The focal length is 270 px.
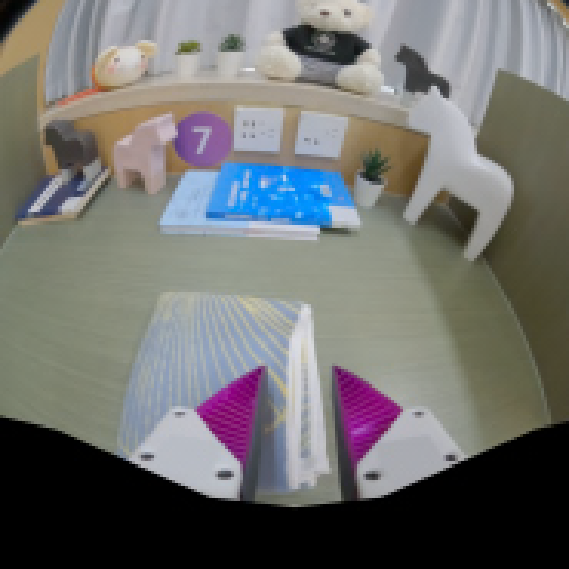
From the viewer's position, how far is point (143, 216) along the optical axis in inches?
15.78

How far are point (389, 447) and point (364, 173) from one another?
484 mm

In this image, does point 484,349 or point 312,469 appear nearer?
point 312,469

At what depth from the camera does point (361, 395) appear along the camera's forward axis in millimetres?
120

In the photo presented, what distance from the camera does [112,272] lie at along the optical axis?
0.32 meters

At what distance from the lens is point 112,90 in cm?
37.0

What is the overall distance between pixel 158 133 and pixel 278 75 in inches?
9.64

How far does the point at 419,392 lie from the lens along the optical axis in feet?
0.86

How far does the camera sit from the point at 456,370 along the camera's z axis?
0.28 metres

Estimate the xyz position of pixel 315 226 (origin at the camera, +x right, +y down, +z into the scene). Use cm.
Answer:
(4.7, -8.9, 40.4)

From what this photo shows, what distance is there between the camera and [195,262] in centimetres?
35.0

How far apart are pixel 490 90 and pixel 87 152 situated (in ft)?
4.51

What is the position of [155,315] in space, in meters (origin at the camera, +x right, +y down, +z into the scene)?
(-0.146, 0.037, 0.279)

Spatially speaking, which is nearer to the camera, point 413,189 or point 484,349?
point 484,349

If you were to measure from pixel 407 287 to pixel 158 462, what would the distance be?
37.5 centimetres

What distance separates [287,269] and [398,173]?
348mm

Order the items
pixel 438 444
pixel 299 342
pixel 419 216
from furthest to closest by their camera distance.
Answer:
pixel 419 216 > pixel 299 342 > pixel 438 444

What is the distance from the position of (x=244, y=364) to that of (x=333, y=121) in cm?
42.6

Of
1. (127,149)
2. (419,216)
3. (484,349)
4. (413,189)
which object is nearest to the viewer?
(484,349)

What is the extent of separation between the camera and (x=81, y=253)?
33.3cm

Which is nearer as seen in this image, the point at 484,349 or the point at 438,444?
the point at 438,444

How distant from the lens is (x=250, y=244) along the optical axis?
1.263 ft

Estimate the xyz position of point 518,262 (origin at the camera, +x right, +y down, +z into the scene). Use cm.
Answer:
(41.7, -2.8, 34.1)
